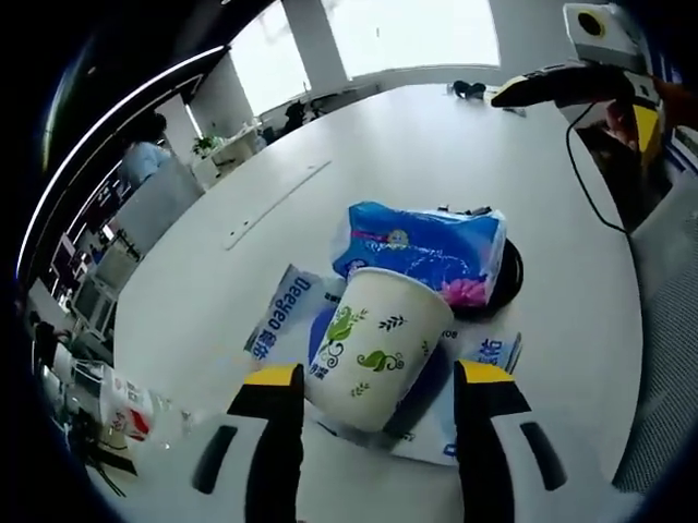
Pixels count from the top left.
How much distance separates the camera from the black round disc at [508, 279]? Roughly is fine.
Answer: ~18 centimetres.
The table at [436, 142] farther than the surface at [219, 347] by? Roughly is fine.
Answer: ~21 centimetres.
quick q: the paper cup at [376, 349] farther from cam than the blue tissue pack at [425, 248]? Yes or no?
Answer: No.
distance the table at [436, 142] and the surface at [421, 250]
Roughly is fine.
Answer: ~36 centimetres.
Camera-to-surface at [449, 208] range? Roughly is fine.
Answer: ~27 centimetres.
Estimate depth: the surface at [268, 377]. Roughly is fine.
Answer: ~9 centimetres.
Please tell me the depth of the surface at [264, 129] as seen from the camera. Roughly is fine.
Answer: ~212 centimetres.
